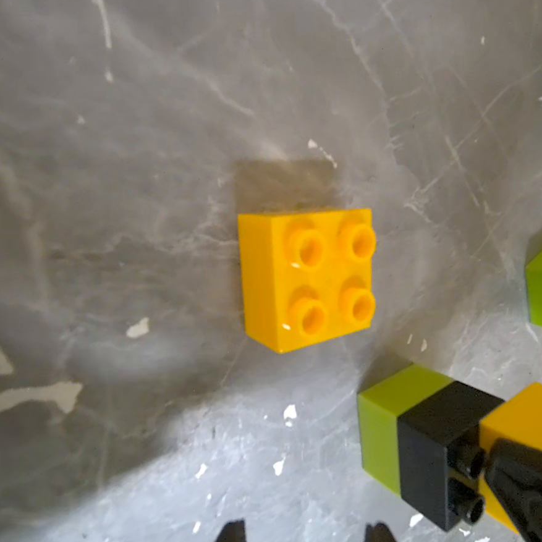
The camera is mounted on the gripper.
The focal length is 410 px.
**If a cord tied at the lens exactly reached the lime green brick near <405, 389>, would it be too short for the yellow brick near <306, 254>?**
No.

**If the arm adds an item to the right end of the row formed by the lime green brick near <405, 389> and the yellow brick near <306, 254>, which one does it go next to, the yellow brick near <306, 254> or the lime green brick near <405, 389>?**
The lime green brick.

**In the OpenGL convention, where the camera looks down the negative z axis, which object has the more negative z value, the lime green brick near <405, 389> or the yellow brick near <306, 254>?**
The lime green brick.

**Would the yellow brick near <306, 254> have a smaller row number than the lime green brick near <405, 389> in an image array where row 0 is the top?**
Yes.

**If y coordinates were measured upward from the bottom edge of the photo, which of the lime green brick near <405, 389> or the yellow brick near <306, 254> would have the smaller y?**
The lime green brick.

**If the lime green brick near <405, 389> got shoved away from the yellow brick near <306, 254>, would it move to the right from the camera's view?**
Yes.

